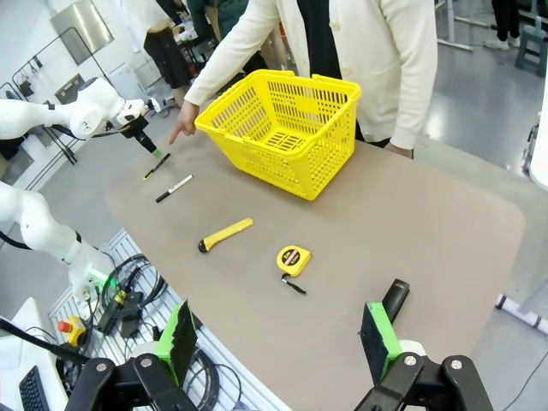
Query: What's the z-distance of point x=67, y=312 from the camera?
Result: 94.5 centimetres
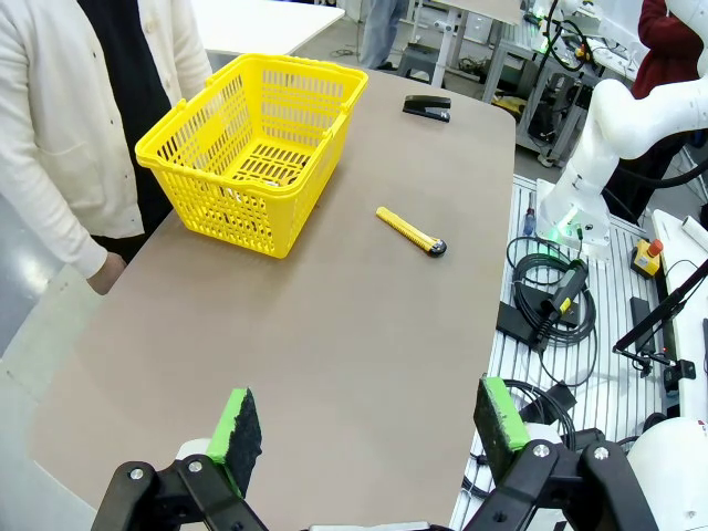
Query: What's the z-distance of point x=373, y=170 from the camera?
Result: 78.8 centimetres
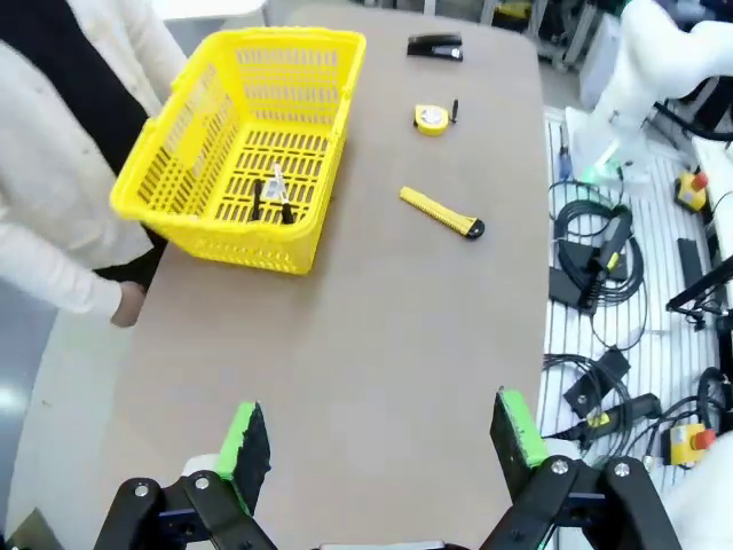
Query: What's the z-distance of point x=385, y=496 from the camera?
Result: 47.6 centimetres
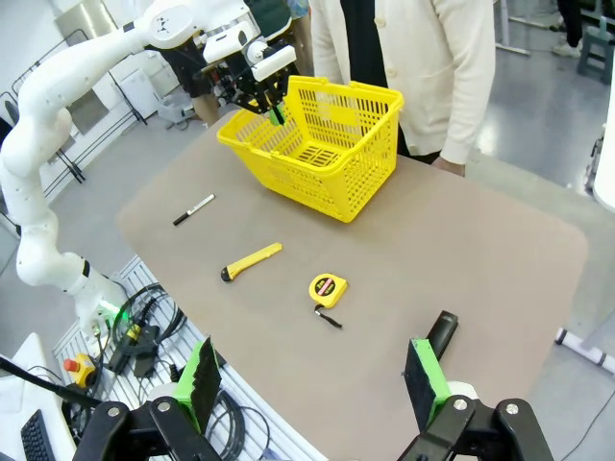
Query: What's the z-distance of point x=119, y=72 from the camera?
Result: 357.2 centimetres
